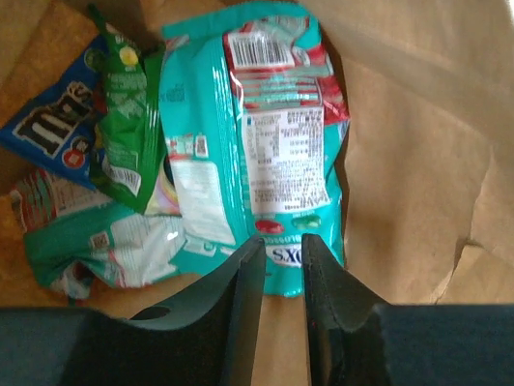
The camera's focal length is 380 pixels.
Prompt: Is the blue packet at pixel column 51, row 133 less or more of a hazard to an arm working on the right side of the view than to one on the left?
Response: Less

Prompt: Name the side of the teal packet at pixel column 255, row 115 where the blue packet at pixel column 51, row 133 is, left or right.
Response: Left

